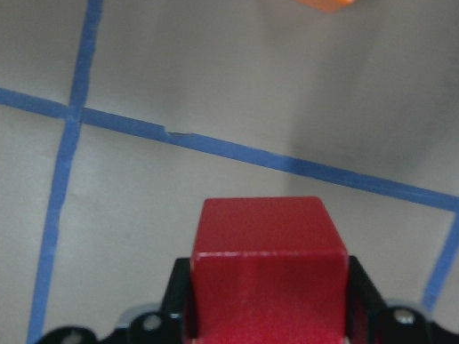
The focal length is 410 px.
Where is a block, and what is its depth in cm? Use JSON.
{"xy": [270, 259], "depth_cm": 13.2}
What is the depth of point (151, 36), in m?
0.239
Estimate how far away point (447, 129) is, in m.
0.244
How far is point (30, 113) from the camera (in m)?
0.250
